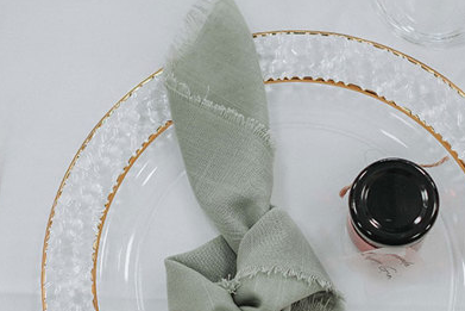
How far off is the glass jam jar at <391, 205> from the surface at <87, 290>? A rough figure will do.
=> The segment joining the surface at <87, 290> and the glass jam jar at <391, 205> has a length of 17 cm.
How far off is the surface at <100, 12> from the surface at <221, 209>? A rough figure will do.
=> The segment joining the surface at <221, 209> and the surface at <100, 12> has a length of 15 cm.
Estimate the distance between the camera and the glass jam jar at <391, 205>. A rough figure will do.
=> Looking through the camera, the glass jam jar at <391, 205> is about 49 cm away.
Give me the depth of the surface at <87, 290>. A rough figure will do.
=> Seen from the camera, the surface at <87, 290> lies at a depth of 53 cm.
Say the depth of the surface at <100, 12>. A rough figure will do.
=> Along the camera's viewing axis, the surface at <100, 12> is 57 cm out.
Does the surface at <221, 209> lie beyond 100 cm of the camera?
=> no
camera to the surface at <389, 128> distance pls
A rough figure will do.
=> The range from the camera to the surface at <389, 128> is 54 cm.
